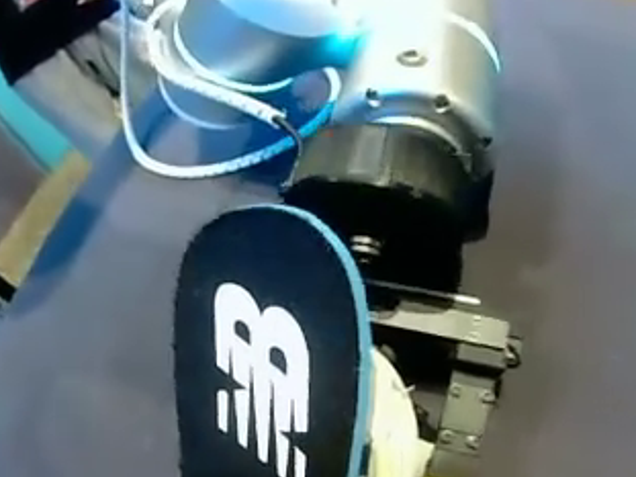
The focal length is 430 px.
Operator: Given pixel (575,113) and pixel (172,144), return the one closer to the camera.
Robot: pixel (575,113)
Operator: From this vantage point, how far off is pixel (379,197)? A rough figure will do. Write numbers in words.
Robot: fourteen centimetres
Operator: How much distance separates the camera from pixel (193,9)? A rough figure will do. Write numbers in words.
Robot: twenty-five centimetres
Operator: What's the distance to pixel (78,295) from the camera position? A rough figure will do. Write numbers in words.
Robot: thirty-three centimetres
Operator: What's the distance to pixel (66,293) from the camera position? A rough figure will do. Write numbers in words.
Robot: thirty-three centimetres
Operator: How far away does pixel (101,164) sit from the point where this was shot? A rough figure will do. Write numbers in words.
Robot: forty-five centimetres
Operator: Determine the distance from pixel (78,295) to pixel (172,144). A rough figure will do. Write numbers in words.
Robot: nineteen centimetres
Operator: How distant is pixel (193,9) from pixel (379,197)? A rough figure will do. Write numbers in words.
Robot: twenty centimetres
